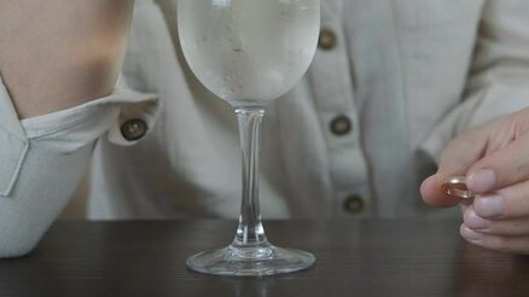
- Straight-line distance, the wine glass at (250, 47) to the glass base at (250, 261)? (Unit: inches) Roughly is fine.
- roughly 5 in
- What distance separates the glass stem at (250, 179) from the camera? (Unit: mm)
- roughly 885 mm
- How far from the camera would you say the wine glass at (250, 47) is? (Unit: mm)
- roughly 850 mm
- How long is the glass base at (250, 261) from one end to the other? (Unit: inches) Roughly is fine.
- roughly 3 in
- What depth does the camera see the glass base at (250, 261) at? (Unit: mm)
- roughly 881 mm
